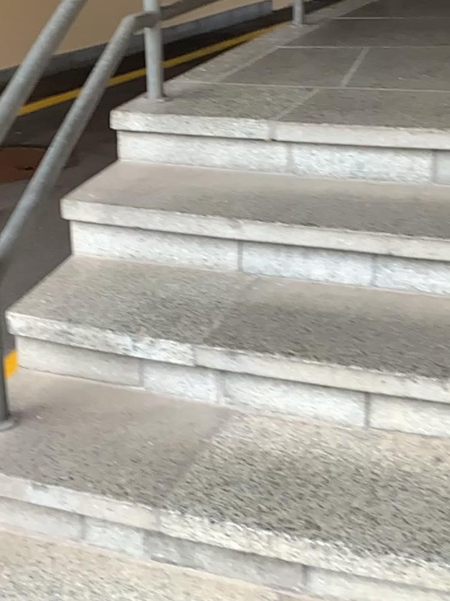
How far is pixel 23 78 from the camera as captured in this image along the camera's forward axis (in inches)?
79.4

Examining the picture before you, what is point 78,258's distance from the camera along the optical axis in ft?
7.90

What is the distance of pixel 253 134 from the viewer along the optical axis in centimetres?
255

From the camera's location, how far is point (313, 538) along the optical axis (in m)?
1.79

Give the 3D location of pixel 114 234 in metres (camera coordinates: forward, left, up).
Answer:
(2.44, 0.26, 0.15)

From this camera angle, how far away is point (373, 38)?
3.67m

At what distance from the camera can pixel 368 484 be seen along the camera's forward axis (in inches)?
74.2

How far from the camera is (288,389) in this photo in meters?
2.08

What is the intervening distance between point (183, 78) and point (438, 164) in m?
0.81

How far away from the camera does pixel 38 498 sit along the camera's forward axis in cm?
195

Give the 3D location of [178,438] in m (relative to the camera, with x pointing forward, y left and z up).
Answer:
(2.02, 0.09, -0.26)

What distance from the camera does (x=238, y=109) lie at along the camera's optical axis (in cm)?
261

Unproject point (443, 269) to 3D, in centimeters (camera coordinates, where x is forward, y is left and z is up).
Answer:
(224, -46, 7)
